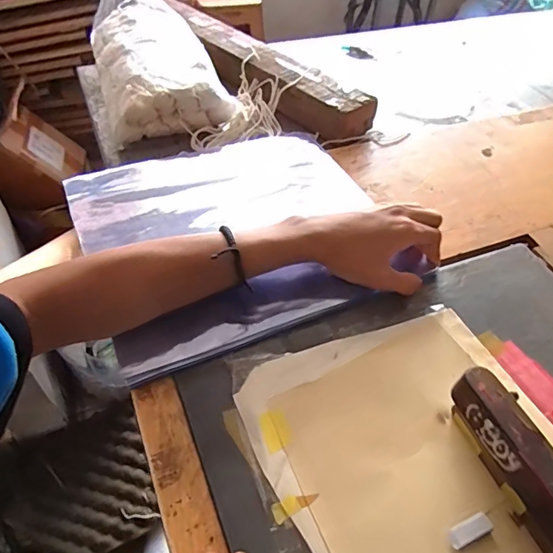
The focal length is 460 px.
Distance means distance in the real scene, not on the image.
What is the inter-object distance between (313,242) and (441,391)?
16.6 cm

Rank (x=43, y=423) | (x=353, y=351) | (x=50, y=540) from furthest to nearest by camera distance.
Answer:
(x=43, y=423) > (x=50, y=540) > (x=353, y=351)

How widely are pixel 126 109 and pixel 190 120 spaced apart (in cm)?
8.0

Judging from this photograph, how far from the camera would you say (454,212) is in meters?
0.538

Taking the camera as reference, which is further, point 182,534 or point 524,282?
point 524,282

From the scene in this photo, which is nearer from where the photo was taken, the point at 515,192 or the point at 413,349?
the point at 413,349

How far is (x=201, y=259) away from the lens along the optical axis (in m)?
0.385

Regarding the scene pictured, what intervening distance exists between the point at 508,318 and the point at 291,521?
0.275 meters

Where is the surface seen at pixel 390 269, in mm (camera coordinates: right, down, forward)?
(105, -6, 418)

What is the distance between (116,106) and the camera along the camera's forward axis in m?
0.595

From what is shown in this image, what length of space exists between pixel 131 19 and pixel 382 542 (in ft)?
2.414

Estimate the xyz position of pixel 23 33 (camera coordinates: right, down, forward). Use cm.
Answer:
(-67.3, -64.4, 126.5)

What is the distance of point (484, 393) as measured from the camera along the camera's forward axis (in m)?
0.311

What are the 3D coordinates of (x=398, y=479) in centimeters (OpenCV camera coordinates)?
(8.8, 14.7, 32.2)

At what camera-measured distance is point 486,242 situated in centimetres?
50.5

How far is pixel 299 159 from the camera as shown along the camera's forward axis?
0.632m

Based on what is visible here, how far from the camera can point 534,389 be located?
38.1cm

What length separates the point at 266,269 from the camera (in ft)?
1.363

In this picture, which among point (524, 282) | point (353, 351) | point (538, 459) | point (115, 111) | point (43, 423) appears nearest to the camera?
point (538, 459)

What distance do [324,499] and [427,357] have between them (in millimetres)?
151

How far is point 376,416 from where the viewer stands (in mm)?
352

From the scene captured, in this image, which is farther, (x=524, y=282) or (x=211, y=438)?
(x=524, y=282)

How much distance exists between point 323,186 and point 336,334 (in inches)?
11.75
